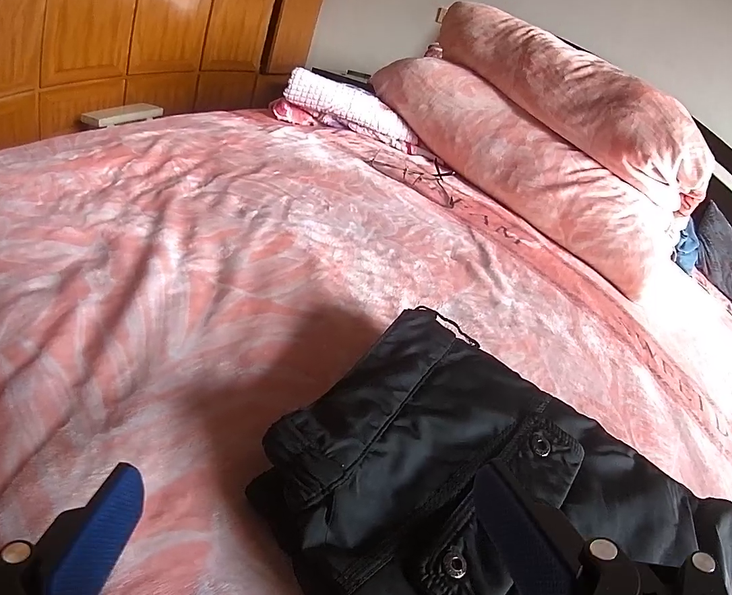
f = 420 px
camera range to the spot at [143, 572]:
118 mm
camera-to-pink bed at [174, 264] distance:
278 mm
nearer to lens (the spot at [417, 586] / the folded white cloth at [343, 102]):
The spot at [417, 586]
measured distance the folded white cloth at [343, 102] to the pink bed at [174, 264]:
587 mm
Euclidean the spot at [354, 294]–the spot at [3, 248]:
293 mm
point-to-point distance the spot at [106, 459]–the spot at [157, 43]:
1826 mm
